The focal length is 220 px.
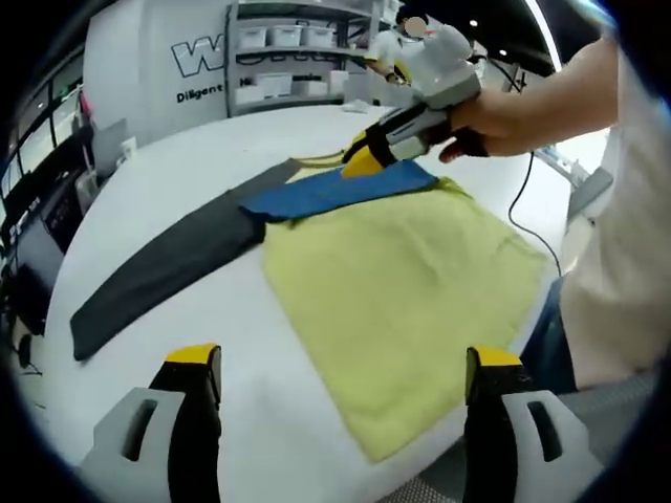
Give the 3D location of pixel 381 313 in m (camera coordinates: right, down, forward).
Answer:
(0.036, 0.054, 0.184)

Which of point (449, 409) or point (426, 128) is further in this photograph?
point (426, 128)

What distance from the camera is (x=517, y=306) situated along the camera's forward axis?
0.625ft

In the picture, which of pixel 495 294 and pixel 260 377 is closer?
pixel 260 377

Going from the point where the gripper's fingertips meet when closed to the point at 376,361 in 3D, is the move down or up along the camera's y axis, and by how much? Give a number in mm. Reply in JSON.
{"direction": "down", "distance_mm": 34}

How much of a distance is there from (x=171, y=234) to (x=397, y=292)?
28.9 cm

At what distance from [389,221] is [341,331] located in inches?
6.25

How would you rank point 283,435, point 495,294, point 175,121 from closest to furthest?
point 283,435, point 495,294, point 175,121

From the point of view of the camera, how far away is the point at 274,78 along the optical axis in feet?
5.53

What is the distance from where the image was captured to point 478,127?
0.529 feet

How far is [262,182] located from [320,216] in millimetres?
130

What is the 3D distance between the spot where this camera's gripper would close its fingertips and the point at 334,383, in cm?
4.7

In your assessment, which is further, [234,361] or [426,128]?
[426,128]

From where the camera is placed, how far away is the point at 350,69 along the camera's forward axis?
225.9 centimetres

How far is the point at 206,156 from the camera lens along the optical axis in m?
0.44

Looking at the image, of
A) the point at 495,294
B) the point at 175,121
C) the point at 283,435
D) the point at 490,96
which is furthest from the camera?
the point at 175,121

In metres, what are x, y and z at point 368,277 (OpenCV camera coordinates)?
(0.028, 0.025, 0.212)

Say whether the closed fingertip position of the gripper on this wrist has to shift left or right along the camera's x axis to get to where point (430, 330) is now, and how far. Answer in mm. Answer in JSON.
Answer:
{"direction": "right", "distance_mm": 81}

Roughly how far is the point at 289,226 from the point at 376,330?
152 mm

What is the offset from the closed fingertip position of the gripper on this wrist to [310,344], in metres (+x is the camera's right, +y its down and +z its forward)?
(-0.020, 0.022, 0.037)

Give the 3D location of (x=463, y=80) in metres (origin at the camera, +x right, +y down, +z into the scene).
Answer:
(0.111, -0.153, 0.130)

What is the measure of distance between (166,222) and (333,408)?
1.055 feet

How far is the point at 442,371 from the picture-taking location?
146 millimetres

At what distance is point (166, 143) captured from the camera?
0.60m

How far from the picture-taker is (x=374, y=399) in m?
0.13

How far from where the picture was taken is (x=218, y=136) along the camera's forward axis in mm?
567

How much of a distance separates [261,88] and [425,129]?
214.9cm
